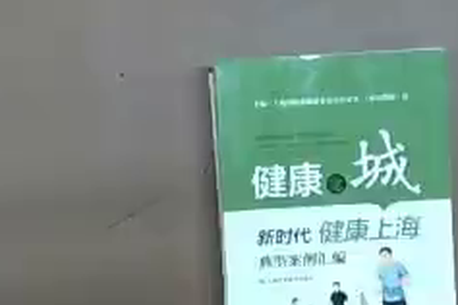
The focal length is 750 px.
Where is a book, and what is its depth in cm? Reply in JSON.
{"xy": [331, 143], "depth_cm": 55.9}
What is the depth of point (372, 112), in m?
0.558
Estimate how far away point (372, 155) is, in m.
0.560
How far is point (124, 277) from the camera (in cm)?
59.9
